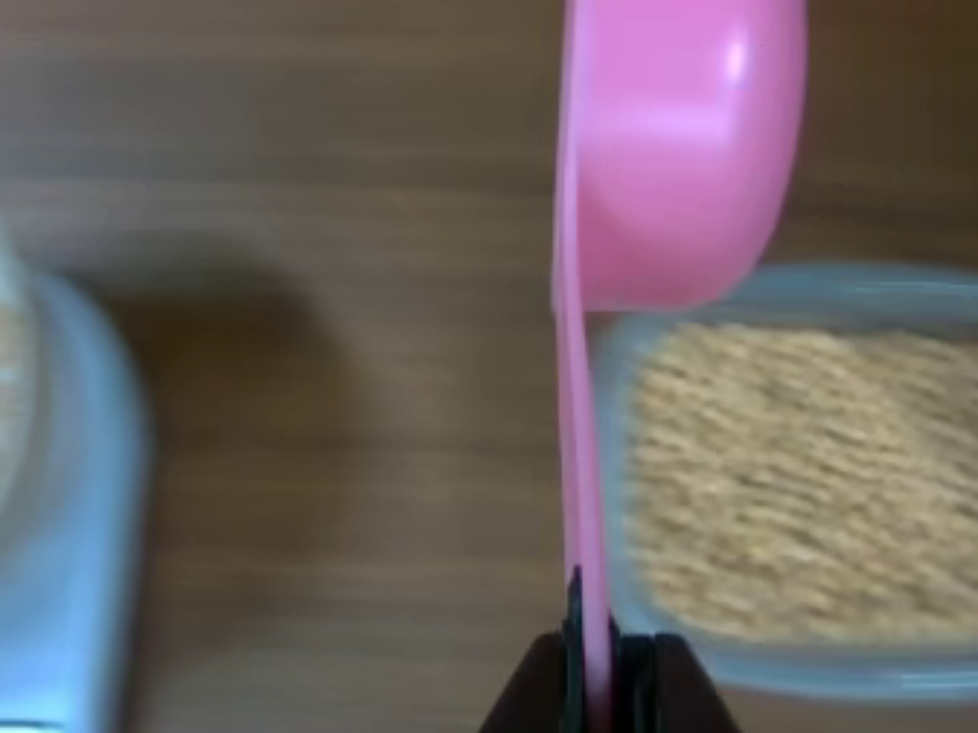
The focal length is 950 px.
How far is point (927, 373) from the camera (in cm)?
30.6
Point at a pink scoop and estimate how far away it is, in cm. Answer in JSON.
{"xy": [685, 4], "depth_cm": 11.4}
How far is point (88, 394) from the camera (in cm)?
30.9
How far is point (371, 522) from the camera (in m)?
0.330
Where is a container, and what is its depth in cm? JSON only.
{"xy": [944, 303], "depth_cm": 28.3}
